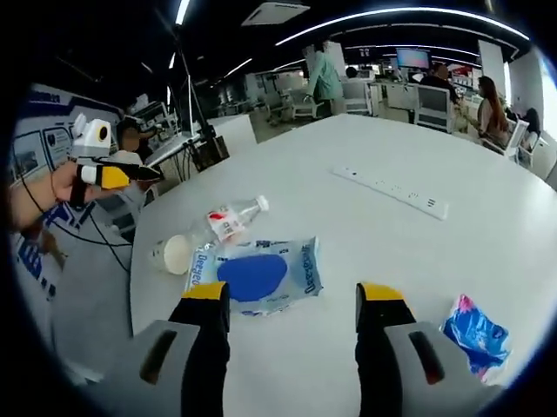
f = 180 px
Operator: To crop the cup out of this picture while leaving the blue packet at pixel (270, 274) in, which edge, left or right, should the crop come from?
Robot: left
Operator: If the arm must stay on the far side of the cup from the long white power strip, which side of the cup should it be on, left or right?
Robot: left
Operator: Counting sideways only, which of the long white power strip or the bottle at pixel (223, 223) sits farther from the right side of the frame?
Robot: the bottle
